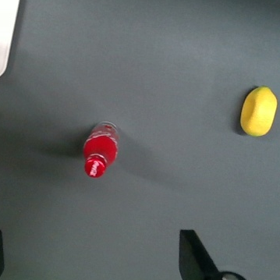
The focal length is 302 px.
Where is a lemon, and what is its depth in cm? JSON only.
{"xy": [259, 111], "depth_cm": 49.7}
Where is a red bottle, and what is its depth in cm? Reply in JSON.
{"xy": [101, 150], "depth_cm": 42.3}
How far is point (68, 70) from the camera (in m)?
0.552
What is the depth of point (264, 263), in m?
0.610
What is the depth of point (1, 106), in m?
0.576
